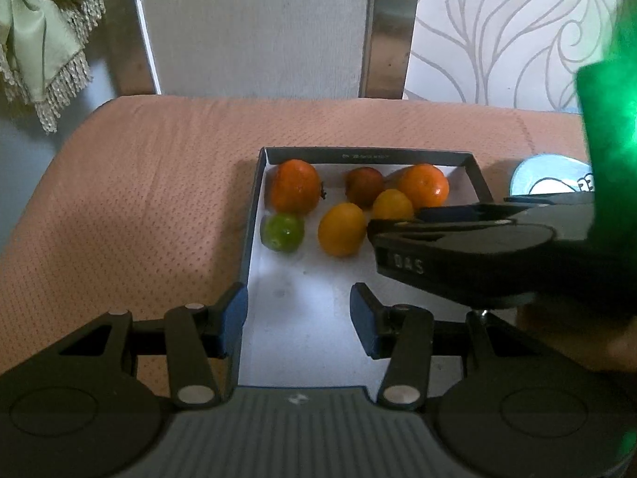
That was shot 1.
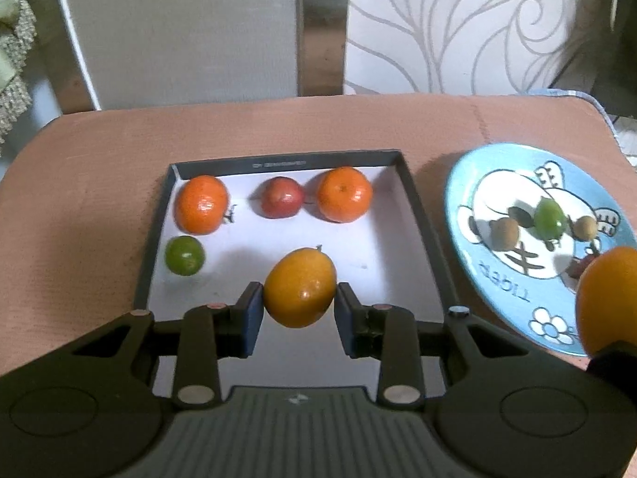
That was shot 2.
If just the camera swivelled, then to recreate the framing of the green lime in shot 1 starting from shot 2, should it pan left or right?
left

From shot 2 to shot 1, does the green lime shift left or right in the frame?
right

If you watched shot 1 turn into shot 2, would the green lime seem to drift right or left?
left

